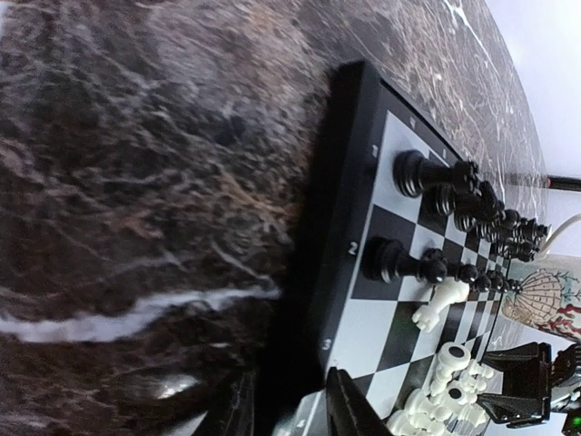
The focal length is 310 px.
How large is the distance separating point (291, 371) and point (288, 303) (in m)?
0.02

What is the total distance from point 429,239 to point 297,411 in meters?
0.09

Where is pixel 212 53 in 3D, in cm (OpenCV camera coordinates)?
(-1.9, -4.6, 7.6)

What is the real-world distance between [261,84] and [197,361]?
0.09m

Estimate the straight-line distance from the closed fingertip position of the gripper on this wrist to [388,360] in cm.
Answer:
5.1

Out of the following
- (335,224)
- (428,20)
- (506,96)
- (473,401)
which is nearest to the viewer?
(335,224)

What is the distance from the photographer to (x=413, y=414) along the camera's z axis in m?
0.14

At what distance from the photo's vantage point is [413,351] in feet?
0.44

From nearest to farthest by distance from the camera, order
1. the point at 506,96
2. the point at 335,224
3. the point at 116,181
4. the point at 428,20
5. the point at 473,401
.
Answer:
the point at 116,181 < the point at 335,224 < the point at 428,20 < the point at 473,401 < the point at 506,96

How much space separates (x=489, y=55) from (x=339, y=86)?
0.24 meters

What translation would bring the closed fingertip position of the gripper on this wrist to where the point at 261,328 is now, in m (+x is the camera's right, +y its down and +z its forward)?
(-0.009, -0.018, 0.006)

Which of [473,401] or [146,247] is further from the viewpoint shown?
[473,401]

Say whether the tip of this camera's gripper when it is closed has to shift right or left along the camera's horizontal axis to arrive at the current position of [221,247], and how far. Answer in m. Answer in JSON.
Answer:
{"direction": "left", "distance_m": 0.019}

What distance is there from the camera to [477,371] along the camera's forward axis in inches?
8.17

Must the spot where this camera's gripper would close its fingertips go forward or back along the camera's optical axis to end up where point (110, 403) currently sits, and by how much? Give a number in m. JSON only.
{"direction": "back", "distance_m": 0.024}

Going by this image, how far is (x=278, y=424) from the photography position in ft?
0.29

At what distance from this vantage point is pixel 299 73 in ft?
0.31

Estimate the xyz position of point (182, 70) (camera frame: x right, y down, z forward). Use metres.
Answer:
(-0.026, -0.039, 0.072)

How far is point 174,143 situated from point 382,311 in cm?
9.2

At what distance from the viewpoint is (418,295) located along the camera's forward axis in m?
0.13

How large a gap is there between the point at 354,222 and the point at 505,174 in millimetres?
274

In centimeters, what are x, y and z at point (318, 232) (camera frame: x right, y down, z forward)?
(1.1, 0.4, 9.5)

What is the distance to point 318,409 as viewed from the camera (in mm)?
95

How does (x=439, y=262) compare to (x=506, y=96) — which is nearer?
(x=439, y=262)

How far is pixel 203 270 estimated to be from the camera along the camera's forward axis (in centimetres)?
8.3

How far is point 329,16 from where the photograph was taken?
10.0 cm
